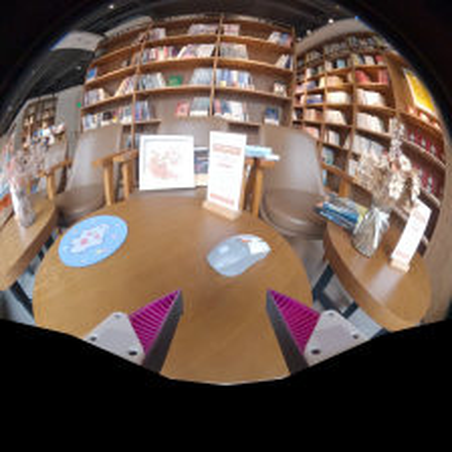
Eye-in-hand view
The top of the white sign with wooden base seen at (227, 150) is 20.1 cm above the table.
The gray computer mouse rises 3.9 cm from the table.
